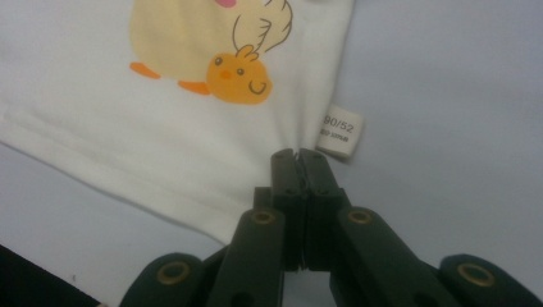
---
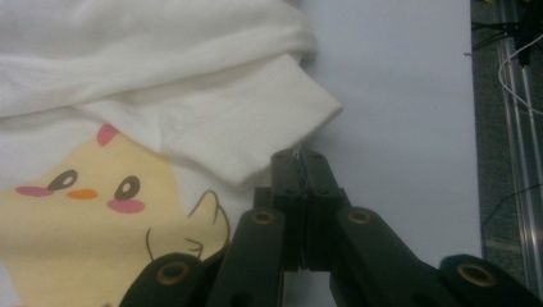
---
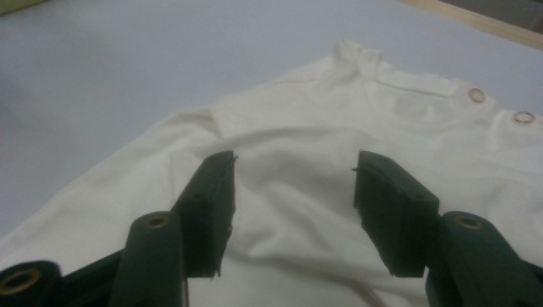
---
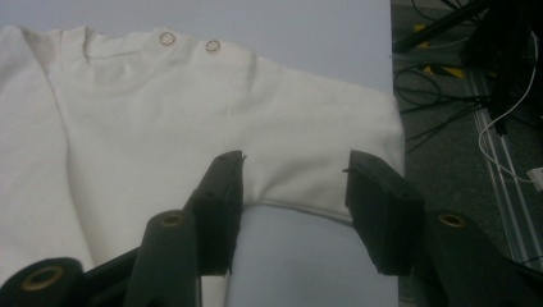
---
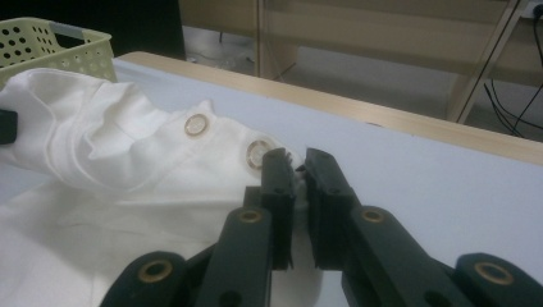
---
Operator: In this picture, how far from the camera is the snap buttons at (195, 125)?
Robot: 0.154 metres
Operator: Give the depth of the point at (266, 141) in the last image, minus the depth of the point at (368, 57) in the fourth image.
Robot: -0.094 metres
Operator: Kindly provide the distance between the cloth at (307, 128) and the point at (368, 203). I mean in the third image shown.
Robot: 0.107 metres
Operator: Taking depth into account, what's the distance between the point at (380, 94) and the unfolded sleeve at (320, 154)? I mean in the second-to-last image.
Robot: 0.077 metres
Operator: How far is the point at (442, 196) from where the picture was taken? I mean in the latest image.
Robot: 0.260 metres
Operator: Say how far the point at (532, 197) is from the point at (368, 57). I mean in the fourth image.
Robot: 0.986 metres
